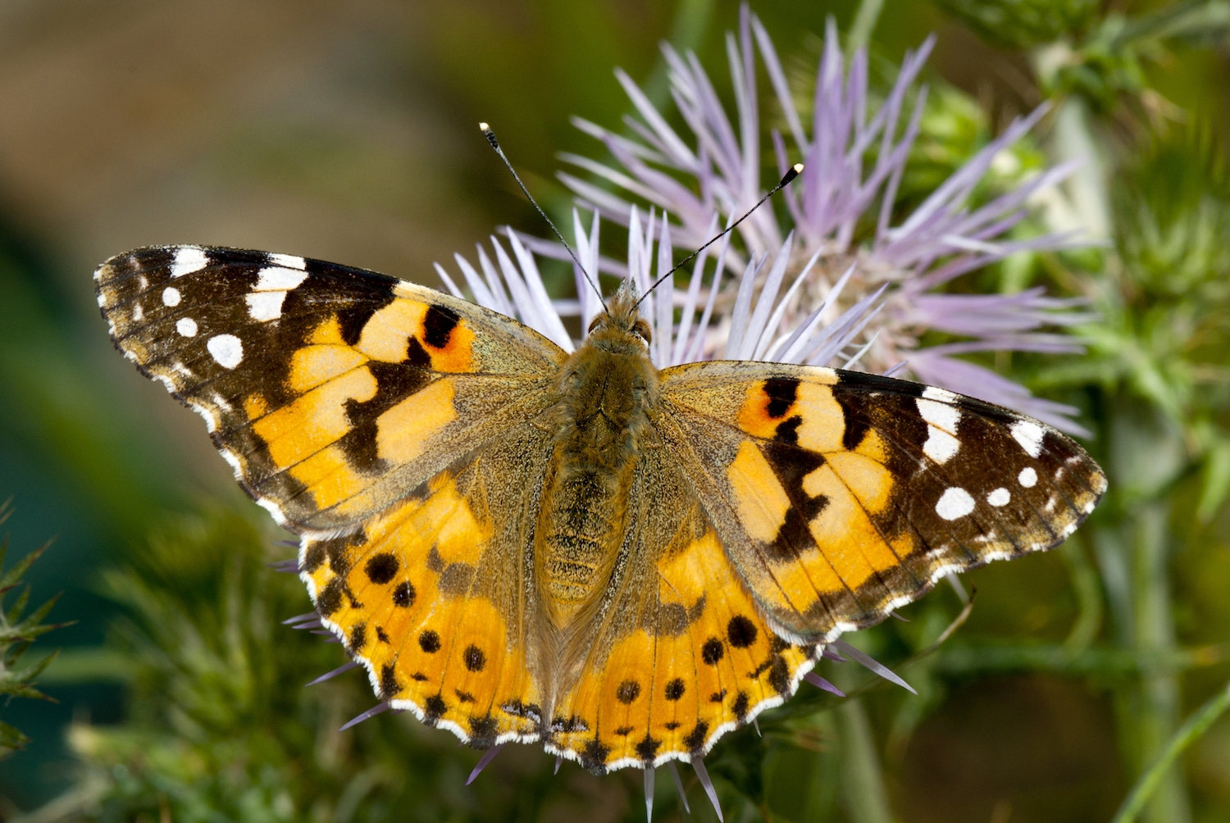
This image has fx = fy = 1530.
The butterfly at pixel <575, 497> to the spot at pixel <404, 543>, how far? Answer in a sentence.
Measured in 3D, the distance from the butterfly at pixel <575, 497> to the spot at pixel <404, 543> is 1.1 cm.
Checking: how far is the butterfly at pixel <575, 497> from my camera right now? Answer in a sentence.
In camera coordinates, the butterfly at pixel <575, 497> has a depth of 9.2 cm.
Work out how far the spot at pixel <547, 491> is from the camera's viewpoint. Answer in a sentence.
In camera coordinates, the spot at pixel <547, 491> has a depth of 9.4 cm.
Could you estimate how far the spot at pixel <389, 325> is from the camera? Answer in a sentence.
The spot at pixel <389, 325> sits 9.2 cm from the camera.
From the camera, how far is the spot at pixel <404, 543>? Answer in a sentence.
The spot at pixel <404, 543> sits 8.9 cm from the camera.
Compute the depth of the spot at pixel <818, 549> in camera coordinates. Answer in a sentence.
In this image, the depth of the spot at pixel <818, 549> is roughly 8.4 cm.
